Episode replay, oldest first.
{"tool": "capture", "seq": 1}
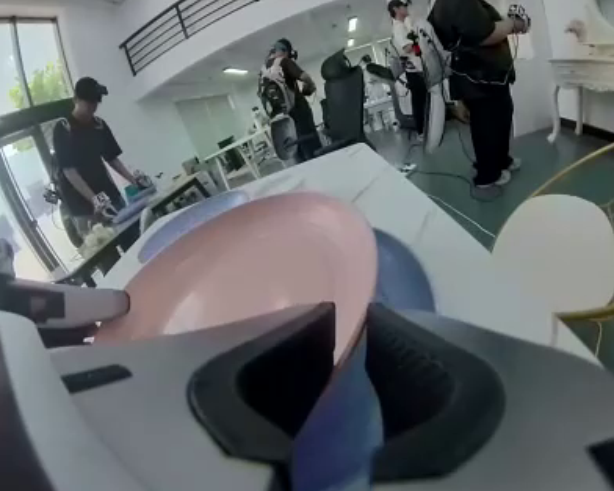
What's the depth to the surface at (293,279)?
0.17 m from the camera.
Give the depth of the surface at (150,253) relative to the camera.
The surface at (150,253) sits about 0.44 m away.
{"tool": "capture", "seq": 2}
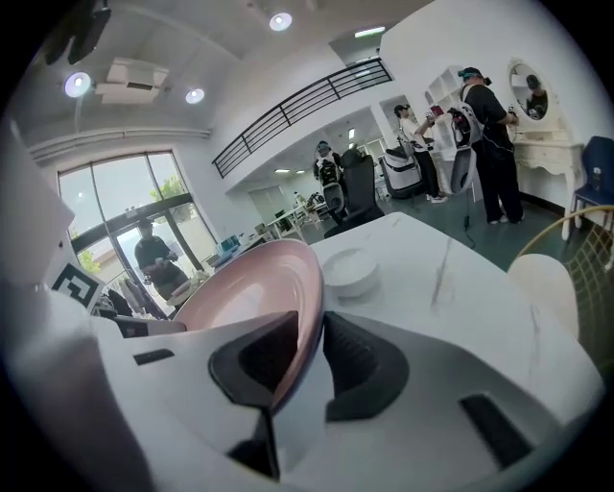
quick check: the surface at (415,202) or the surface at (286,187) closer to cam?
That's the surface at (415,202).
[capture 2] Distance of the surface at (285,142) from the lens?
Approximately 3.42 m.
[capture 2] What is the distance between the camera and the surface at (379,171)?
Approximately 3.66 m.
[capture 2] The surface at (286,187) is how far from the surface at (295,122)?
3.46 m
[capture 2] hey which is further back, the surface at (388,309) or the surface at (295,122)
The surface at (295,122), by depth.
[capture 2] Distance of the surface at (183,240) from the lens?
About 3.18 m.
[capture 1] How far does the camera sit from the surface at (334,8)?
It's roughly 2.72 m from the lens.
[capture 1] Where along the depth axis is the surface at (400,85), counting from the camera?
I'd say 2.60 m.
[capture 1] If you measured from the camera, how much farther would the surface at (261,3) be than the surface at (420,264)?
That's about 2.40 m.
